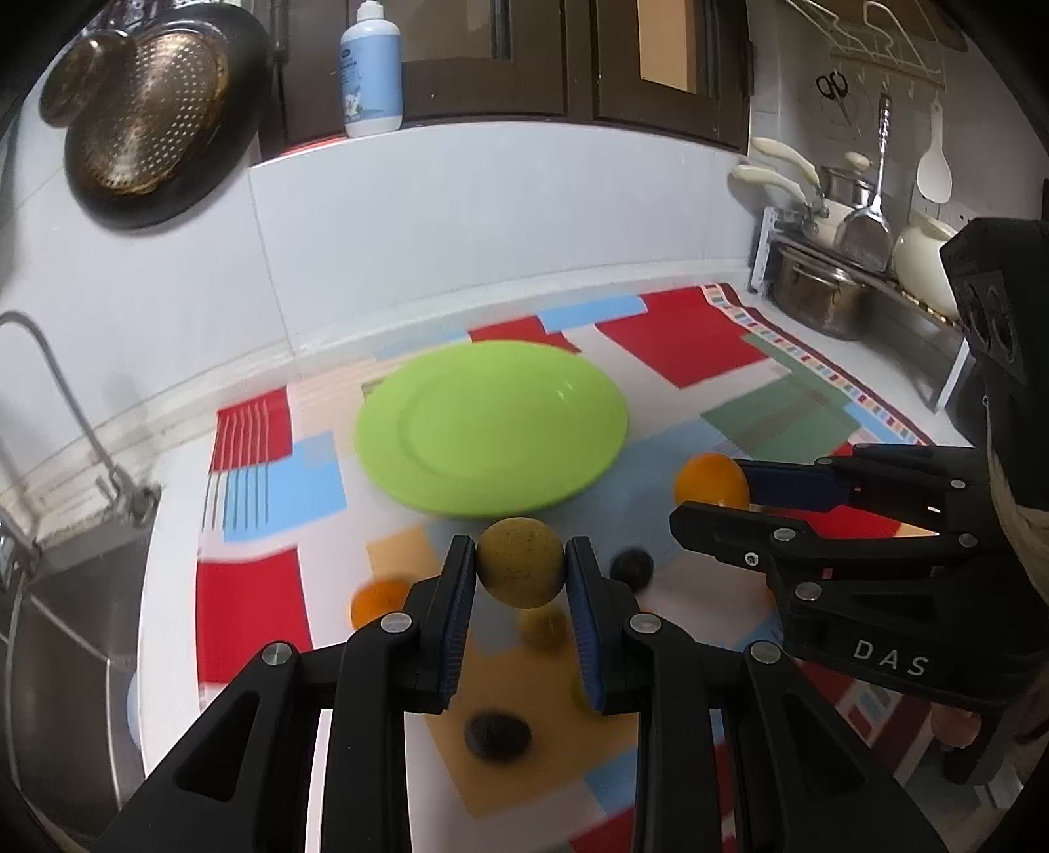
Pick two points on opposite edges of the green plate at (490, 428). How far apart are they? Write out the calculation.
Real span ≈ 21.1 cm
Edges: (356, 429), (626, 429)
Apparent span = 626 - 356 = 270 px
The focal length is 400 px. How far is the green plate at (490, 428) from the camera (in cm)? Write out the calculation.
Depth = focal length · real span / apparent span = 400 · 21.1 / 270 = 31.3 cm
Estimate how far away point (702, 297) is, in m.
0.524
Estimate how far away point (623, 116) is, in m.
0.400
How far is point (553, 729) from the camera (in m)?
0.159
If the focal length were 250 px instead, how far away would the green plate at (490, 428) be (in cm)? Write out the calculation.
Depth = focal length · real span / apparent span = 250 · 21.1 / 270 = 19.5 cm
